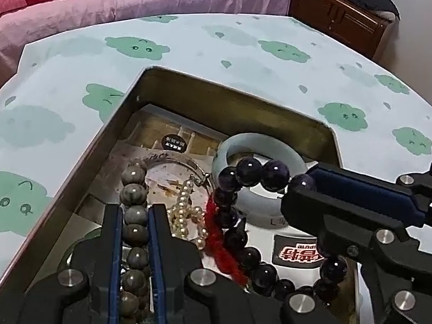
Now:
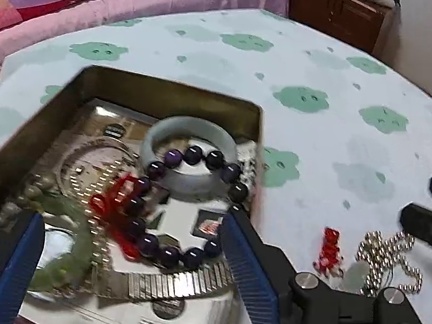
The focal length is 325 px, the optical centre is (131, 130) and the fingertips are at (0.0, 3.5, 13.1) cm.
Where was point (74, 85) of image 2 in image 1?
[135, 89]
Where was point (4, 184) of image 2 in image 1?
[66, 209]
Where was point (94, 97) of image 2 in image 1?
[149, 102]
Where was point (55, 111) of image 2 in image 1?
[118, 118]
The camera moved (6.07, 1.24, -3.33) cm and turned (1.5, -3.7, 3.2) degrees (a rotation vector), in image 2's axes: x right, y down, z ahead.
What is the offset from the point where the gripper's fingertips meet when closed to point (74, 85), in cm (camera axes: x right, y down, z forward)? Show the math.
In image 1: (135, 89)
Lens distortion: small
With the camera's turn undone = (135, 89) rotated by (-1.5, 3.7, -3.2) degrees = (154, 97)
Disparity in x = 154 - 74 = 80 px
Pixels from centre = 154 - 131 = 23 px
Depth = (focal length * move right - pixels from centre * move ahead) / disparity = (325 * 6.07 - 23 * (-3.33)) / 80 = (1972.75 - (-76.59)) / 80 = 2049.34 / 80 = 25.6 cm
Right of the camera = (x - centre x) * depth / focal length = (74 - 131) * 25.6 / 325 = -4.5 cm
Down from the camera = (y - centre y) * depth / focal length = (85 - 130) * 25.6 / 325 = -3.5 cm
Offset = (right, down, depth) - fingertips = (-4.5, -3.5, 25.6) - (0.0, 3.5, 13.1) = (-4.5, -7.0, 12.5) cm
Between the fingers? no
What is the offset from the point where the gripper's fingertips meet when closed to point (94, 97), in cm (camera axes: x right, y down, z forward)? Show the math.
In image 1: (149, 102)
Lens distortion: small
With the camera's turn undone = (149, 102) rotated by (-1.5, 3.7, -3.2) degrees = (169, 109)
Disparity in x = 169 - 94 = 75 px
Pixels from centre = 169 - 131 = 38 px
Depth = (focal length * move right - pixels from centre * move ahead) / disparity = (325 * 6.07 - 38 * (-3.33)) / 75 = (1972.75 - (-126.54)) / 75 = 2099.29 / 75 = 28.0 cm
Right of the camera = (x - centre x) * depth / focal length = (94 - 131) * 28.0 / 325 = -3.2 cm
Down from the camera = (y - centre y) * depth / focal length = (97 - 130) * 28.0 / 325 = -2.8 cm
Offset = (right, down, depth) - fingertips = (-3.2, -2.8, 28.0) - (0.0, 3.5, 13.1) = (-3.2, -6.3, 14.9) cm
Between the fingers? no
